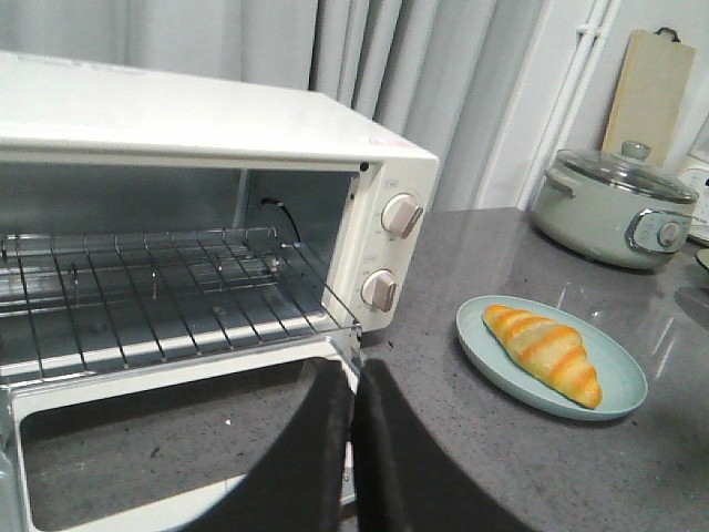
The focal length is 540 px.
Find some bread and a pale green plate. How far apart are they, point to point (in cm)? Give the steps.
Bread: pixel (547, 348), depth ≈ 55.9 cm
Pale green plate: pixel (624, 385), depth ≈ 59.2 cm
Gap in the image plane ≈ 10.3 cm
Depth gap = 59.2 − 55.9 = 3.3 cm
Distance = √(gap in the image plane² + depth gap²) = √(10.3² + 3.3²) = 10.8 cm
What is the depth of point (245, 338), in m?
0.45
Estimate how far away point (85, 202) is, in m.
0.53
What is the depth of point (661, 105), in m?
1.04
